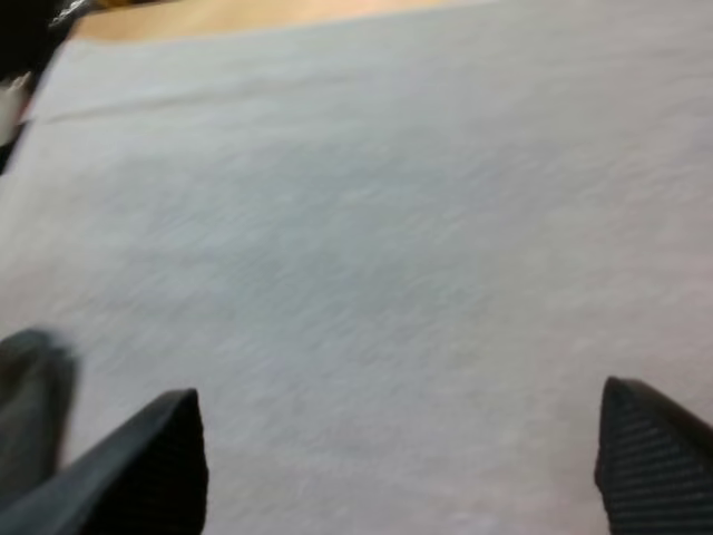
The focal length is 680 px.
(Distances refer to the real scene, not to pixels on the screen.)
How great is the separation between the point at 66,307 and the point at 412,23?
0.393 metres

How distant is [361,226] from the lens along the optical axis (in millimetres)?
525

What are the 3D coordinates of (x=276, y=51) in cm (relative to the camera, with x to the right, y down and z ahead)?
(-8.4, -21.5, 65.0)

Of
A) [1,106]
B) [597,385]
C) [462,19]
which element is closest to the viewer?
[597,385]

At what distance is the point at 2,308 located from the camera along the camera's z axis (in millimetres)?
631

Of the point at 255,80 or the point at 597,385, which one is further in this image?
the point at 255,80

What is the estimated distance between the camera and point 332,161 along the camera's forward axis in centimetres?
56.5

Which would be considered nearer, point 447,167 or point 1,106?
point 447,167

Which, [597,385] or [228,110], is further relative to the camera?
[228,110]

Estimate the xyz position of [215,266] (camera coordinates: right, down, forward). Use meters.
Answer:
(-0.123, -0.009, 0.560)

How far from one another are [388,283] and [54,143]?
435mm

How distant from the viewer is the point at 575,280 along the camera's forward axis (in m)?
0.442

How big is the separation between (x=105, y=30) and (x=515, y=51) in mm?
486

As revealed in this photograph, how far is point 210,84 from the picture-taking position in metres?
0.666

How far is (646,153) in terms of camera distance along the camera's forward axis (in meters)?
0.463

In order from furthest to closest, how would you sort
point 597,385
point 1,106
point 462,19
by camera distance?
point 1,106
point 462,19
point 597,385

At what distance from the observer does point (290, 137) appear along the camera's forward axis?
59.5 cm

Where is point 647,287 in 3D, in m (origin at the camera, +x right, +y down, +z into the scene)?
(0.175, 0.006, 0.423)

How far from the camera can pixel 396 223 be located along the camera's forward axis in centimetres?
51.4

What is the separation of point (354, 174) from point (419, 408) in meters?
0.206

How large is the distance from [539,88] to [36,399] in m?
0.462

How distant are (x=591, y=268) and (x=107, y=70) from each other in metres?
0.562

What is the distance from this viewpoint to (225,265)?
55.7 cm
